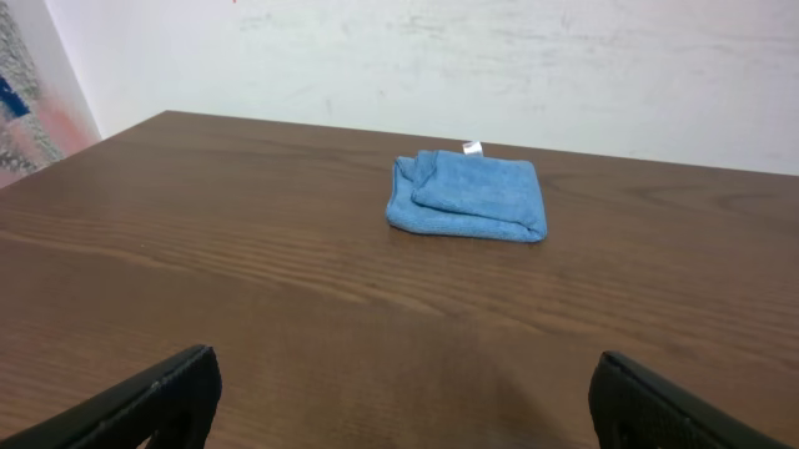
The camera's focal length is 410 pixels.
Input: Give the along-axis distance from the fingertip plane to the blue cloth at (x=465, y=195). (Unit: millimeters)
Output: approximately 319 mm
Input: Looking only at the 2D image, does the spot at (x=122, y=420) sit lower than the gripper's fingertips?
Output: yes
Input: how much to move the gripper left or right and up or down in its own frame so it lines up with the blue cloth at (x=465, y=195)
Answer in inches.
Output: right 2.5 in, down 3.3 in
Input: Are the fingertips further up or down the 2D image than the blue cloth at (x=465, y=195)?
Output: down
